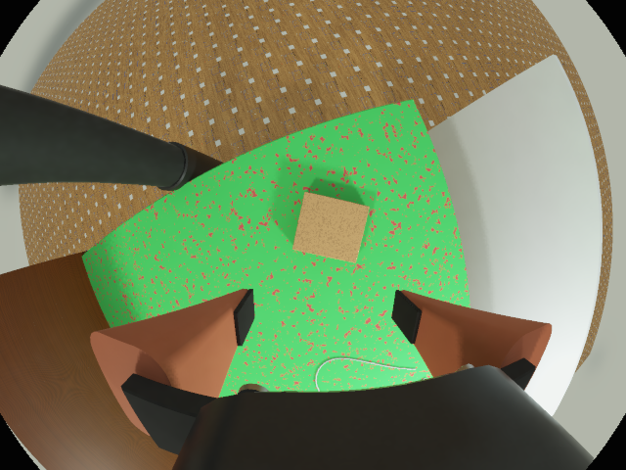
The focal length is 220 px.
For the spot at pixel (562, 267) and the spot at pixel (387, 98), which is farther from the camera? The spot at pixel (387, 98).
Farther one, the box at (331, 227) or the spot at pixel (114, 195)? The spot at pixel (114, 195).
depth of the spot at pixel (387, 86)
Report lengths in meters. Approx. 1.123 m.
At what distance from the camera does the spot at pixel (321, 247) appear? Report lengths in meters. Approx. 0.332 m.
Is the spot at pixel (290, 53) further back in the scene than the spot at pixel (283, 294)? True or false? True.
